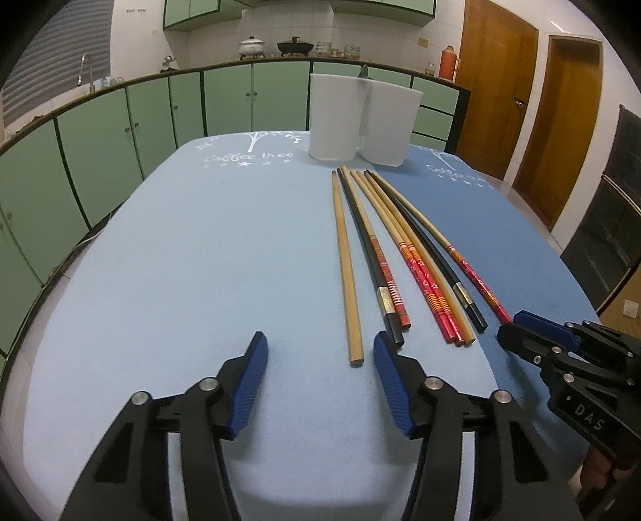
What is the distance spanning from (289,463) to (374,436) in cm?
4.1

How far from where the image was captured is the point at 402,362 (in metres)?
0.09

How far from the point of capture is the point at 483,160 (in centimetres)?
203.6

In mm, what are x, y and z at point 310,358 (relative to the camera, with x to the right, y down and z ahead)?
(-5, 45, 122)

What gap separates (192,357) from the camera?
11.4 cm

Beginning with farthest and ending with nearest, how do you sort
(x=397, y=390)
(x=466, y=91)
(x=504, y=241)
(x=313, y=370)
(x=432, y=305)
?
(x=466, y=91) > (x=504, y=241) > (x=432, y=305) > (x=313, y=370) > (x=397, y=390)

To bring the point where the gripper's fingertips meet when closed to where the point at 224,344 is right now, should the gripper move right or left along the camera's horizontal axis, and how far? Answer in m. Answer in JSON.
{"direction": "left", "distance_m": 0.052}

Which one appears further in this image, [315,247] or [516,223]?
[516,223]

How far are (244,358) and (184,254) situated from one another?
0.12 metres

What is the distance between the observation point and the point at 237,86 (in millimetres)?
1472

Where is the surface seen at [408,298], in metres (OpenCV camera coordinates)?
(0.058, 0.017, 0.155)

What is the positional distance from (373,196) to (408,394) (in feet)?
0.68

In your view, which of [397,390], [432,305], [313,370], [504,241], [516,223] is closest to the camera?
[397,390]

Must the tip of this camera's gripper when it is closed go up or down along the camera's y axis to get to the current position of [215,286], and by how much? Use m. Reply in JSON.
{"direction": "up", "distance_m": 0.026}

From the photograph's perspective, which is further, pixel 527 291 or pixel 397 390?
pixel 527 291

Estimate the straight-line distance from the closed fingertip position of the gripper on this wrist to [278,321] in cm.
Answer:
2.6

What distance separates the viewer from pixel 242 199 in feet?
0.74

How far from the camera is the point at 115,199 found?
3.341 feet

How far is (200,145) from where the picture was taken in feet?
1.16

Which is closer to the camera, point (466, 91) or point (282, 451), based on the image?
point (282, 451)

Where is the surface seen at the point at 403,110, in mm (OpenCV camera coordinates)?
(109, -214, 261)

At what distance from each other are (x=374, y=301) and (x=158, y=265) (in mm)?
159

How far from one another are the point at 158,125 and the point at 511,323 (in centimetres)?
191.3

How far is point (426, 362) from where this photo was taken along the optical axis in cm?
12.3

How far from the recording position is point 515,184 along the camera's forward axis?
6.480 feet

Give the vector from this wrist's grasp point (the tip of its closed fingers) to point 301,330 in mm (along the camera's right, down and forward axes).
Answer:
(-10, -3, 3)

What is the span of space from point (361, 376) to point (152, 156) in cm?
179.1
